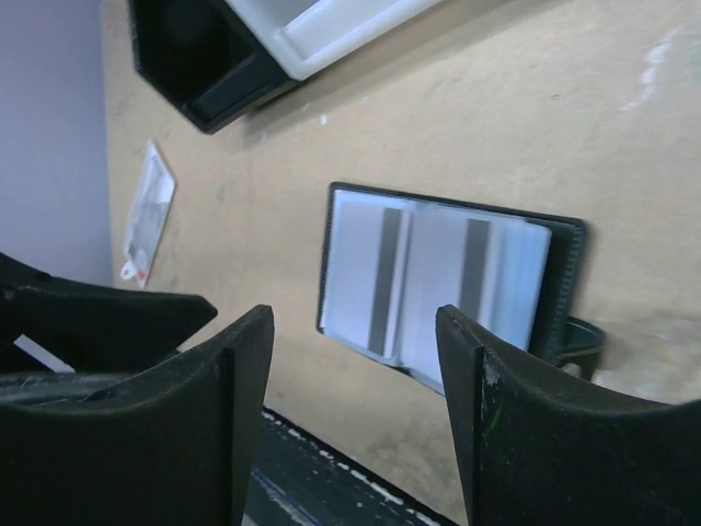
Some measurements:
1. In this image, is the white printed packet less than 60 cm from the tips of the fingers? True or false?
True
